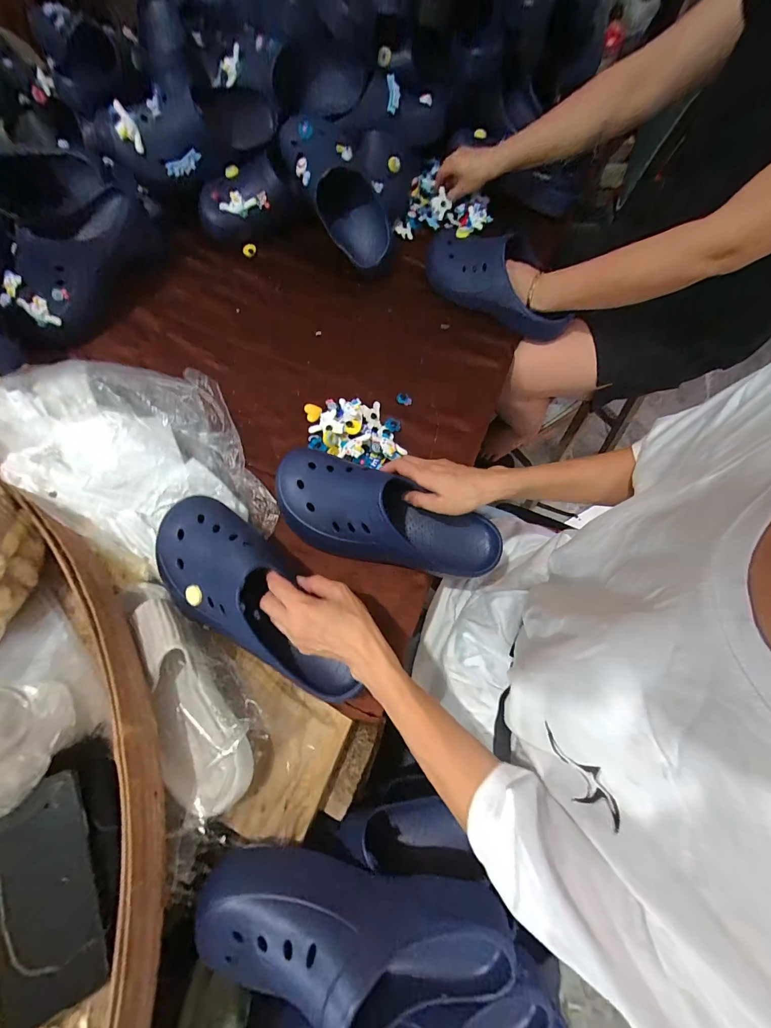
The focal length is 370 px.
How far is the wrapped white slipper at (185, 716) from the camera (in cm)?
39.9
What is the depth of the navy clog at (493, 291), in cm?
65.8
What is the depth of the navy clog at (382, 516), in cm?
47.9
